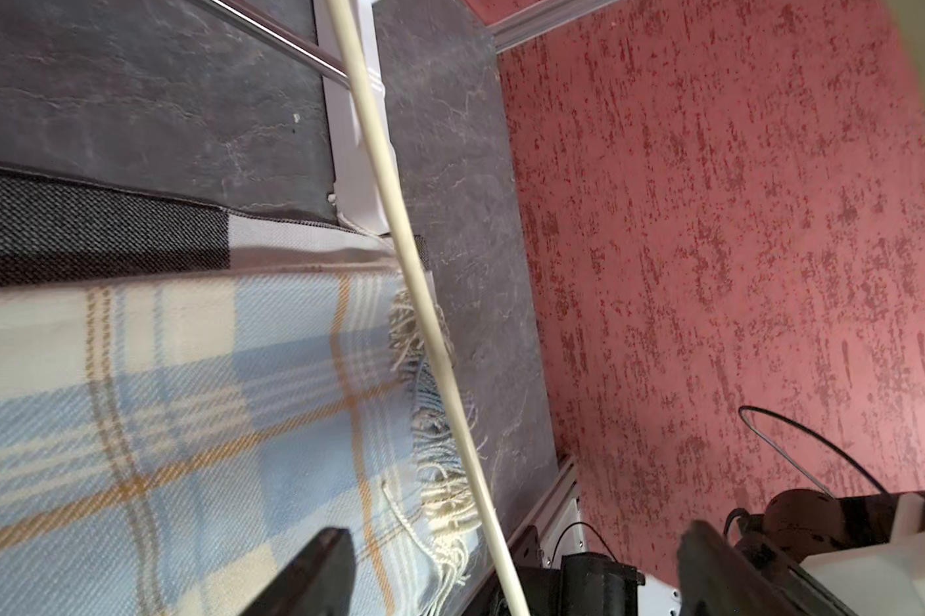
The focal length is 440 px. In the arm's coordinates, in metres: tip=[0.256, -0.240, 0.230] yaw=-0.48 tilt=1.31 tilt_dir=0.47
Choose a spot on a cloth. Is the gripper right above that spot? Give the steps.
Cloth: pixel (135, 435)
Where the gripper would land: (49, 532)
Offset right in the image ≈ 0.016 m
Offset up in the image ≈ 0.036 m
Image right, in the arm's axes = (cos(yaw), sin(yaw)) = (cos(-0.48), sin(-0.48)) = (0.887, -0.462)
Image up, in the arm's axes = (-sin(yaw), cos(yaw)) = (0.462, 0.887)
Move = offset right × image right + offset up × image up = 0.016 × (0.887, -0.462) + 0.036 × (0.462, 0.887) = (0.031, 0.025) m
Target = tip + move = (0.256, -0.240) + (0.031, 0.025) = (0.287, -0.215) m
Length of the move = √(0.031² + 0.025²) = 0.040 m
Lined up (within 0.02 m)? 0.040 ≥ 0.02, so no
